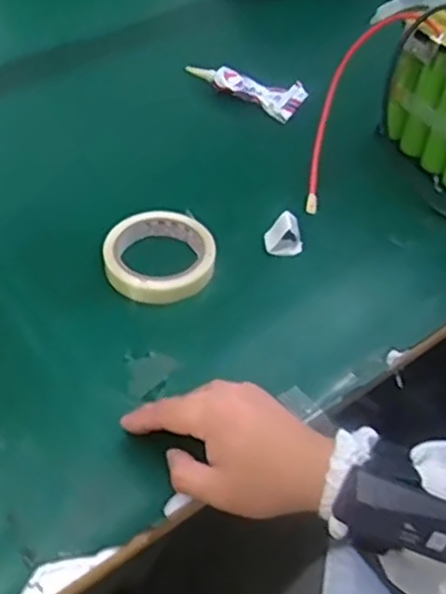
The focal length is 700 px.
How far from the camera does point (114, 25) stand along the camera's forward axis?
1066mm

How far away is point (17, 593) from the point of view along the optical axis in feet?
1.49

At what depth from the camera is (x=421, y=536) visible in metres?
0.42

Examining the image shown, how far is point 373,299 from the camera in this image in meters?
0.68

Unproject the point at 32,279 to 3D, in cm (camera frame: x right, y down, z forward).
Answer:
(-17.8, -1.7, 63.9)

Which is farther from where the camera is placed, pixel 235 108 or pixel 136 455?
pixel 235 108

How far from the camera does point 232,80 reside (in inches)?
32.79

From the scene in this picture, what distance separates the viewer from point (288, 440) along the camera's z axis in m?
0.47

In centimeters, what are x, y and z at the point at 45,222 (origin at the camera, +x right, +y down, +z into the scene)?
(-18.4, -7.7, 70.4)

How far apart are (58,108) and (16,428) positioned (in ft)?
1.47

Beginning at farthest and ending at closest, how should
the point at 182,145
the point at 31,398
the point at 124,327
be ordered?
the point at 182,145
the point at 124,327
the point at 31,398

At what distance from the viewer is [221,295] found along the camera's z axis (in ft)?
2.18

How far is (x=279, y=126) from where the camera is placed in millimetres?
809

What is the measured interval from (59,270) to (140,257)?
0.08 m

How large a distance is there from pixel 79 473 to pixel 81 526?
0.04 m

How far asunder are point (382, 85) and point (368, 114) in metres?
0.03

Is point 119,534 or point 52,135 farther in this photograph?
point 52,135

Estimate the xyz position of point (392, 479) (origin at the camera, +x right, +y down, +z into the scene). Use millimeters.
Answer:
(100, 108, 436)

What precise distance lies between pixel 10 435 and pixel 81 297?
0.491 ft

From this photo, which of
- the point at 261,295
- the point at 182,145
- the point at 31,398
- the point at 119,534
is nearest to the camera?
the point at 119,534

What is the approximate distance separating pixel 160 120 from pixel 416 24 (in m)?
0.28

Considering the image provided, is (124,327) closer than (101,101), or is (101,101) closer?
(124,327)

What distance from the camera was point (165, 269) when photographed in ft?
2.24
